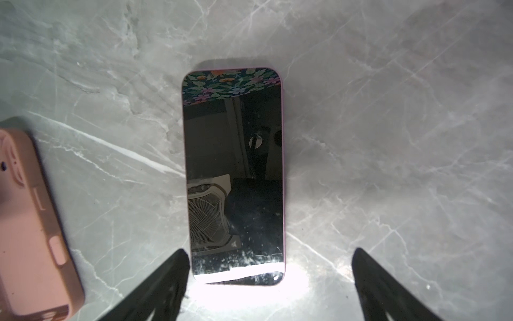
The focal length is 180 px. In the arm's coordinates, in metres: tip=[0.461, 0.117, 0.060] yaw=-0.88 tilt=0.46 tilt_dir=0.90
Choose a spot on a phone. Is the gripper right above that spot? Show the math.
Phone: pixel (234, 172)
Where the gripper would land: (271, 228)
Error right in the image ≈ -0.026 m
Error up in the image ≈ 0.038 m
Image right, in the arm's axes = (cos(yaw), sin(yaw)) = (cos(-0.88), sin(-0.88)) = (0.637, -0.771)
Image up, in the arm's axes = (-sin(yaw), cos(yaw)) = (0.771, 0.637)
Move = error right × image right + error up × image up = -0.026 × (0.637, -0.771) + 0.038 × (0.771, 0.637) = (0.013, 0.044) m
New position = tip + move = (0.461, 0.117) + (0.013, 0.044) = (0.474, 0.161) m
Distance to move = √(0.013² + 0.044²) = 0.046 m
Lined up (within 0.02 m)? 0.046 ≥ 0.02, so no
